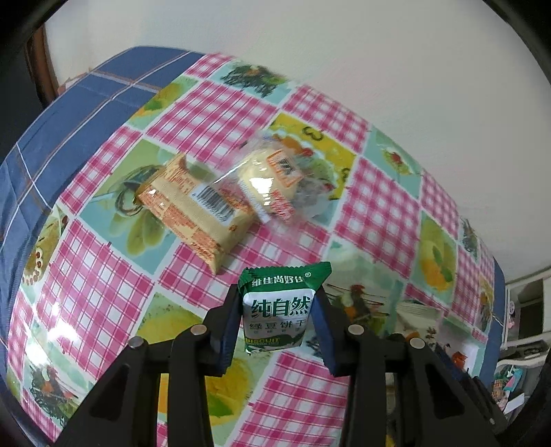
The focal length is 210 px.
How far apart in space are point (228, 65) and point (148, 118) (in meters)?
0.15

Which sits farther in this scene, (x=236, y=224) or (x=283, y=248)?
(x=283, y=248)

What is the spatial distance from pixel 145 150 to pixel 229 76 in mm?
166

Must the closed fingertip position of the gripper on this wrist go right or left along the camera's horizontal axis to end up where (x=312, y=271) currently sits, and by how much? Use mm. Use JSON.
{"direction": "right", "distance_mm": 21}

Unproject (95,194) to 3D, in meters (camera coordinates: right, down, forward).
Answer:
(-0.189, -0.044, 0.161)

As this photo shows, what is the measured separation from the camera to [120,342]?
0.426ft

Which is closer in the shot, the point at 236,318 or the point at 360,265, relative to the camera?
the point at 236,318

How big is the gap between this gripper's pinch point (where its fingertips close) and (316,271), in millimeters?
32

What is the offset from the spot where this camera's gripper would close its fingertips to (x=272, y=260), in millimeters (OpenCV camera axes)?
(-1, -12, 60)

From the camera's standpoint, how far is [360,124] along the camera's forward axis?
272mm

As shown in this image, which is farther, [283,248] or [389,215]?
[389,215]

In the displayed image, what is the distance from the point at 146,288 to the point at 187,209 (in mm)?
77

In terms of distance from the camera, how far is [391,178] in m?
0.26

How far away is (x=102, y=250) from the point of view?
0.15 m

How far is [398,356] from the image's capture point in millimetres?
61

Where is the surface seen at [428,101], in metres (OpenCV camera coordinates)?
(0.227, -0.200, 0.202)

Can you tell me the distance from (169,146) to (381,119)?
0.31m

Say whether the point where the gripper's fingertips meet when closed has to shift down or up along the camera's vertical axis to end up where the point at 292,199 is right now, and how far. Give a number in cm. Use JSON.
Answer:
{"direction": "up", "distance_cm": 6.3}

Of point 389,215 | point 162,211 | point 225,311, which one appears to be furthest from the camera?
point 389,215

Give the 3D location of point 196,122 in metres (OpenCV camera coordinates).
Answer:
(-0.093, -0.135, 0.213)

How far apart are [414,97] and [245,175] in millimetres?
283

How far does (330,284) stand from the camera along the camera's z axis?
0.650 feet

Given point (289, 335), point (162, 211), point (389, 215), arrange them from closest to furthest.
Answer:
point (289, 335), point (162, 211), point (389, 215)

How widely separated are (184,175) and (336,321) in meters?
0.15

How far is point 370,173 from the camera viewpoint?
0.822ft

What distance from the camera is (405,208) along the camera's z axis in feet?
0.83

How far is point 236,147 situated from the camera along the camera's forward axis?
0.21 m
